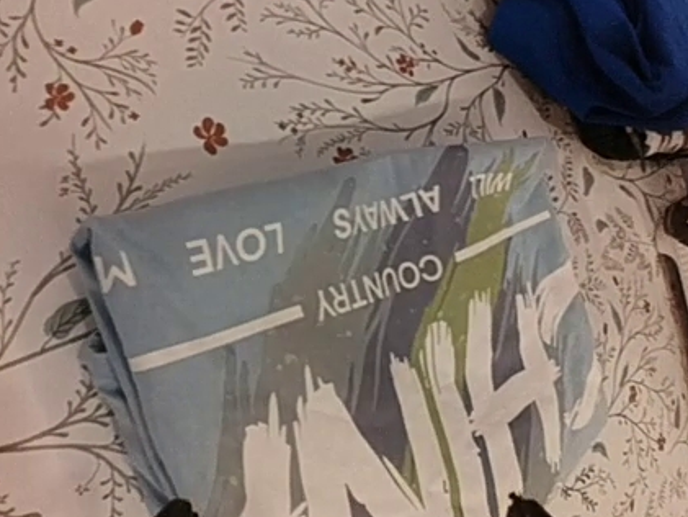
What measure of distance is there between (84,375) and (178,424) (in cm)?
4.7

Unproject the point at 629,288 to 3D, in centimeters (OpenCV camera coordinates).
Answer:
(25.0, 2.7, 44.5)

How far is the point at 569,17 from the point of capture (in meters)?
0.357

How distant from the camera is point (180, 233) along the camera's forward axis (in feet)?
0.610

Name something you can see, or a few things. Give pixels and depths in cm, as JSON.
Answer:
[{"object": "royal blue garment", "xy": [618, 10], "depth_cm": 34.5}]

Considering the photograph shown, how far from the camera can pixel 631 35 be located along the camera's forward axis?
0.340 m

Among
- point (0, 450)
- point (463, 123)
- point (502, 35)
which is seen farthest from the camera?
point (502, 35)

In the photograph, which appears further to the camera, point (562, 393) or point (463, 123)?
point (463, 123)

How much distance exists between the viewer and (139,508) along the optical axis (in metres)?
0.187

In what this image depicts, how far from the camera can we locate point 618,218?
0.460m

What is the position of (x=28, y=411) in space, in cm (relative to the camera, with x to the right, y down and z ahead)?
(-11.2, 5.5, 17.2)

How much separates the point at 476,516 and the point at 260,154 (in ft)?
0.642

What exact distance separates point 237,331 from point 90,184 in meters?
0.083

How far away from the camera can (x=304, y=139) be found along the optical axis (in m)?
0.271

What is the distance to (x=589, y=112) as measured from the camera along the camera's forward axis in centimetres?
40.5

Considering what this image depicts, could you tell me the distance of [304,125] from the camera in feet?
0.896

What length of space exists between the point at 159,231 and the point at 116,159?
54 mm

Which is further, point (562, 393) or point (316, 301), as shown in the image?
point (562, 393)
